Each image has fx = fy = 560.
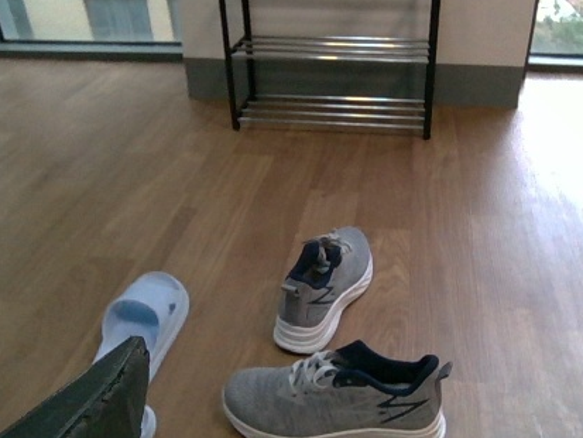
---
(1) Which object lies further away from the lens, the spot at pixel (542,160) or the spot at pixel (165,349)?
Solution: the spot at pixel (542,160)
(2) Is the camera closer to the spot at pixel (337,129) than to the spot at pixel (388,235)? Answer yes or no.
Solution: no
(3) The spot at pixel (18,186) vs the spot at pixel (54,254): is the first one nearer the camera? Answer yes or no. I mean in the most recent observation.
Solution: no
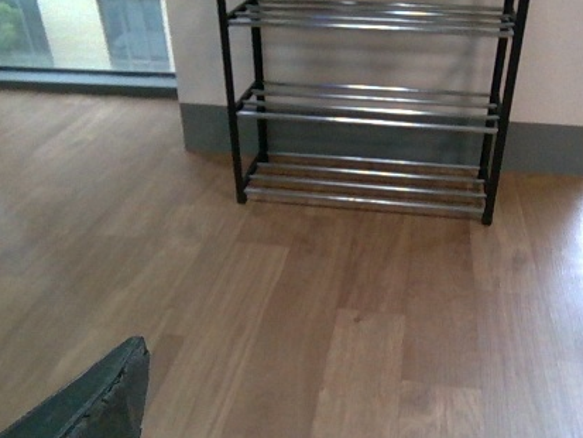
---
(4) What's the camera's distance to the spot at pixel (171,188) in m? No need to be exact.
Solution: 1.3 m
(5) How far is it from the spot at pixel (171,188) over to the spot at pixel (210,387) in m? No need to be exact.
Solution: 0.6 m
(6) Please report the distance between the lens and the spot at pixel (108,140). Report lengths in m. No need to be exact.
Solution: 1.5 m
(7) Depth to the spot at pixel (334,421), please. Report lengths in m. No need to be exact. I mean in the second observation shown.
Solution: 0.7 m
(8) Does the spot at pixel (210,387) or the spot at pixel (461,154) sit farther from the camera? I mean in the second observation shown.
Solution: the spot at pixel (461,154)
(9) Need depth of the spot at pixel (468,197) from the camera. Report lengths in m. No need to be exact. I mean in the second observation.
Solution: 1.2 m
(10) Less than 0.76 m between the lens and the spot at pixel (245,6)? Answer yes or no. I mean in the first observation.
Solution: no
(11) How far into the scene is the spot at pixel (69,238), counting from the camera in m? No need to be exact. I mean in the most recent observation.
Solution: 1.1 m
